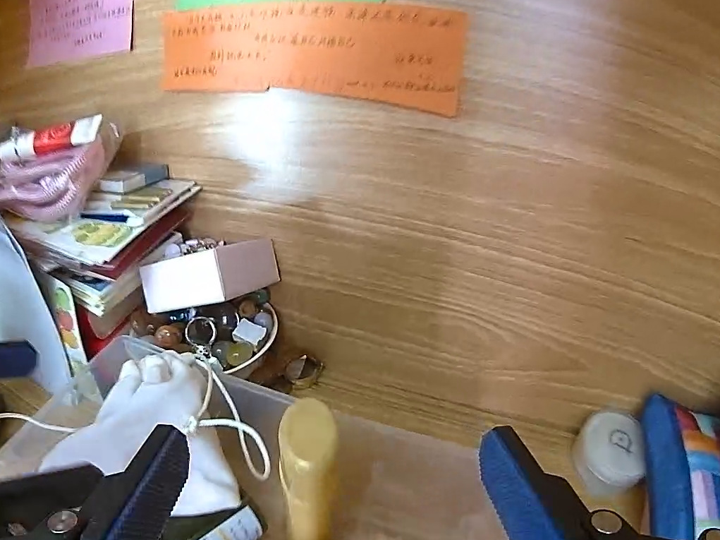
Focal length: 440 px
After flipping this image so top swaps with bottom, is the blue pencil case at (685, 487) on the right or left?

Right

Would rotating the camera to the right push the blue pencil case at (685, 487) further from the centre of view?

No

